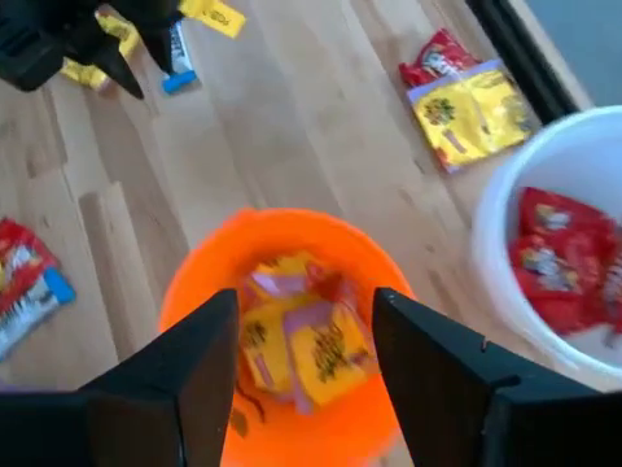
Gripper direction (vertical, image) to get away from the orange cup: up.
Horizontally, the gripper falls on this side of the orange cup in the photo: left
